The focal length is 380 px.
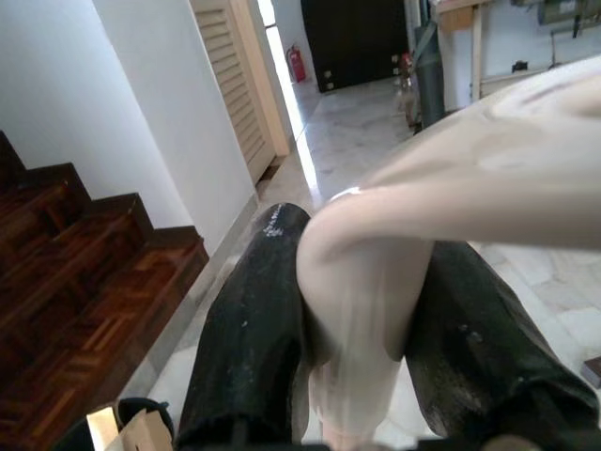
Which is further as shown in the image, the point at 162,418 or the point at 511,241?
the point at 162,418

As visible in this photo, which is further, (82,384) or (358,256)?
(82,384)

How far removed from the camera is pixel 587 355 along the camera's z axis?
88.4 centimetres

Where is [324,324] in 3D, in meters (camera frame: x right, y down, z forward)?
(0.004, 0.019, 0.066)

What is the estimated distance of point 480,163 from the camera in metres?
0.061

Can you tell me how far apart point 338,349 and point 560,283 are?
1247mm

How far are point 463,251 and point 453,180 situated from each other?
1.5 cm

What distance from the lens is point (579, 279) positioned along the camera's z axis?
41.75 inches

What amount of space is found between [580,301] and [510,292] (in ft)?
3.924

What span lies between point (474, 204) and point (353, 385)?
1.82 inches

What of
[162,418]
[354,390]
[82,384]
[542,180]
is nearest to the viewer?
[542,180]

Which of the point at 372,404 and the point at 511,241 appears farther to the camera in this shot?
the point at 372,404

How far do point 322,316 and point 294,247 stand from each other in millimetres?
13

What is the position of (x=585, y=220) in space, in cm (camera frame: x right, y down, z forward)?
(4.1, 0.1, 5.4)

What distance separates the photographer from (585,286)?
1.038 meters

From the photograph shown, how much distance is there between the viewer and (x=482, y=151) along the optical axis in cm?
6.2

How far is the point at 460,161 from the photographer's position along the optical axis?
0.206 feet

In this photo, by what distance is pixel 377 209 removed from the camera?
0.061 meters

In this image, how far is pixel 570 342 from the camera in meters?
0.916

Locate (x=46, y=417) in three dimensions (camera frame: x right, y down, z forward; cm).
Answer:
(-58.6, 46.3, 86.5)

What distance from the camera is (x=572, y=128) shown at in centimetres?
5.6

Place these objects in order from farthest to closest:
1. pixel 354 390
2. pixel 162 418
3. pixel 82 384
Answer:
pixel 82 384 → pixel 162 418 → pixel 354 390
